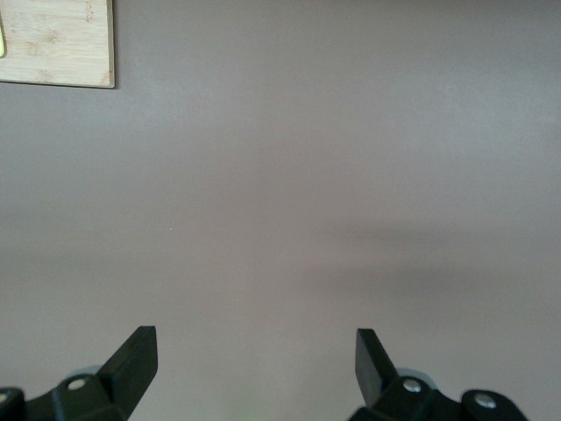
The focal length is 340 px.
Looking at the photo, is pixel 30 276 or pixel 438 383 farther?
pixel 438 383

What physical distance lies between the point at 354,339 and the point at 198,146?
1.431 ft

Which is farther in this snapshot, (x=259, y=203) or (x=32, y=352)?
(x=32, y=352)

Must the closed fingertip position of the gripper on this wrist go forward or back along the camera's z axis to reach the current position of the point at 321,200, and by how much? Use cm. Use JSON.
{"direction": "forward", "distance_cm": 40.2}

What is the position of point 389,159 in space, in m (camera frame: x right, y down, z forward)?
(0.175, -0.086, 0.555)

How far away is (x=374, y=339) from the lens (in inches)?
5.24

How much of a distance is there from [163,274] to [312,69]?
418 millimetres

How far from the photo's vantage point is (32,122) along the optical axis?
53.0cm

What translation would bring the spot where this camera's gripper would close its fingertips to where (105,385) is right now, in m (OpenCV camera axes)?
(-0.051, 0.001, -0.047)

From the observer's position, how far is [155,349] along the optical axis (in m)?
0.158

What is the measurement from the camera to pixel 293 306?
602mm

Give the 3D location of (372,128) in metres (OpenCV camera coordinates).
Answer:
(0.144, -0.134, 0.545)

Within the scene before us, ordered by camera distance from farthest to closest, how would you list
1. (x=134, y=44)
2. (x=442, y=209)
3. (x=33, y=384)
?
(x=33, y=384) > (x=442, y=209) > (x=134, y=44)

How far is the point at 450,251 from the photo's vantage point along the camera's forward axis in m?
0.588

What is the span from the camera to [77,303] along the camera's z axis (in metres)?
0.592

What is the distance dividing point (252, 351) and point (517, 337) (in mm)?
491

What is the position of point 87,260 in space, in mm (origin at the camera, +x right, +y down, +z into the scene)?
(-335, 83, 577)

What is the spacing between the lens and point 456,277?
598mm

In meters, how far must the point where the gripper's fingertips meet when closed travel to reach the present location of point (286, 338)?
0.483

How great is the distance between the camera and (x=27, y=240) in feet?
1.862

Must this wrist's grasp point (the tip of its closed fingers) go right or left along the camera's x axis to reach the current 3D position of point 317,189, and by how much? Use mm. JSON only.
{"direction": "right", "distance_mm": 69}

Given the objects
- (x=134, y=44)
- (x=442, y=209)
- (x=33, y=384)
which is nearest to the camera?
(x=134, y=44)

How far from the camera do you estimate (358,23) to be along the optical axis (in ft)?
1.684

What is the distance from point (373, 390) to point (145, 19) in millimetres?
573

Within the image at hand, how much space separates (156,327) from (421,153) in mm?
548

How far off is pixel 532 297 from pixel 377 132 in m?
0.418

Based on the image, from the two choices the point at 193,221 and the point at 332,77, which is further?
the point at 193,221
